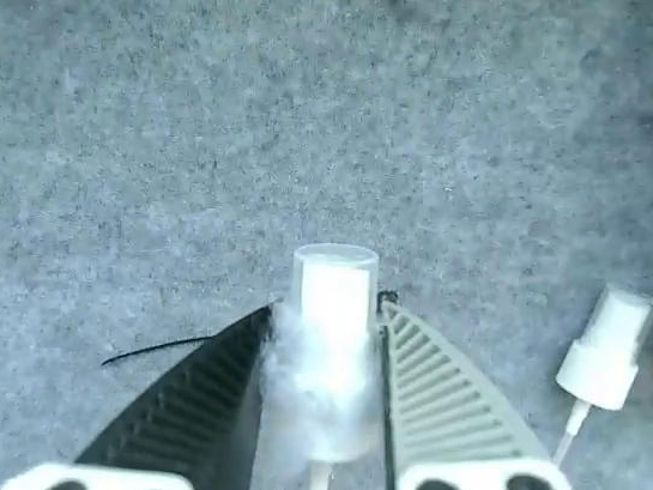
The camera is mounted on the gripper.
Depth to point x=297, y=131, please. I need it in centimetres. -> 19.9 cm.
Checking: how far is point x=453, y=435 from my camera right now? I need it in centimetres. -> 8.9 cm.
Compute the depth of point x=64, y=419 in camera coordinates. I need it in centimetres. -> 23.9 cm.
